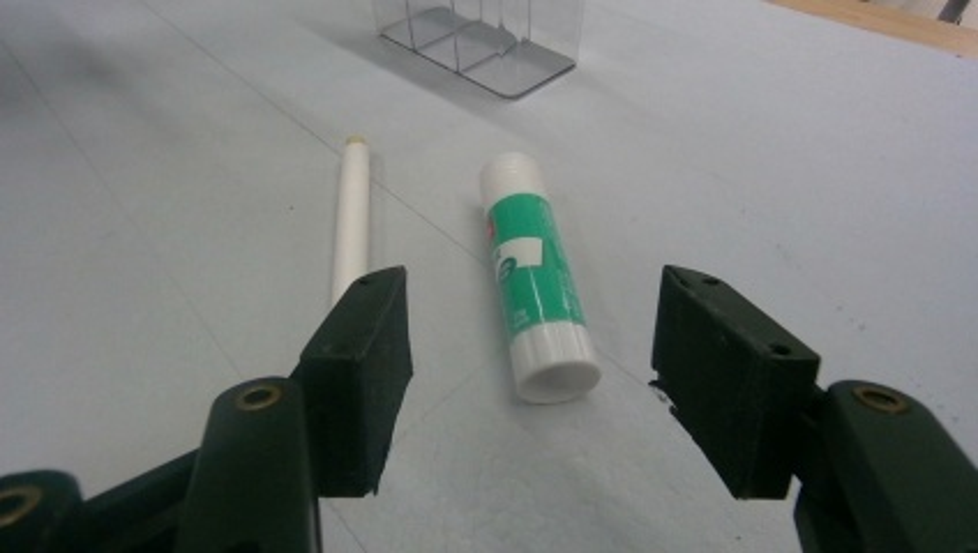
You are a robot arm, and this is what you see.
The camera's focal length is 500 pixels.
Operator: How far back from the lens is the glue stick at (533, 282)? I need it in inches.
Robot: 6.2 in
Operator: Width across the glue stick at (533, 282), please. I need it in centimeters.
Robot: 2.3 cm
